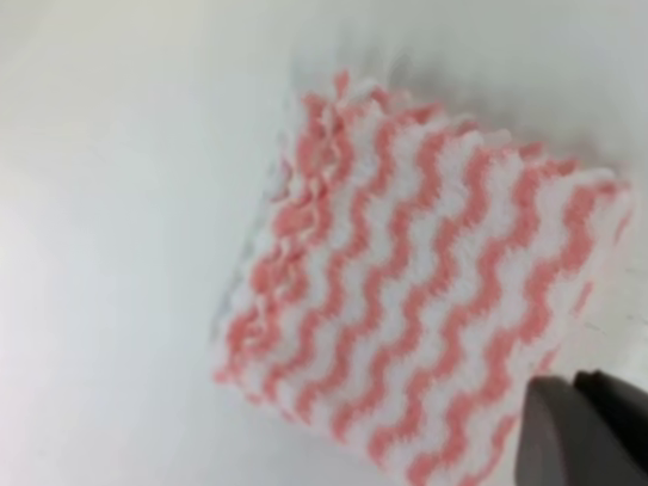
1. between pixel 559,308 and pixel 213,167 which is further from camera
pixel 213,167
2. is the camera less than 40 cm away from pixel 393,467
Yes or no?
yes
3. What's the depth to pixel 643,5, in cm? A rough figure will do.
21 cm
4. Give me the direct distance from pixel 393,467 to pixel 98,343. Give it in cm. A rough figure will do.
13 cm
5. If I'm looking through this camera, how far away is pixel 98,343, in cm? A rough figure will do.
29 cm
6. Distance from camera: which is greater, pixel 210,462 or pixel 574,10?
pixel 210,462
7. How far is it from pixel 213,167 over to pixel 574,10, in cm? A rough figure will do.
13 cm
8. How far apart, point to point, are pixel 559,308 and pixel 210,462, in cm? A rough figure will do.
14 cm
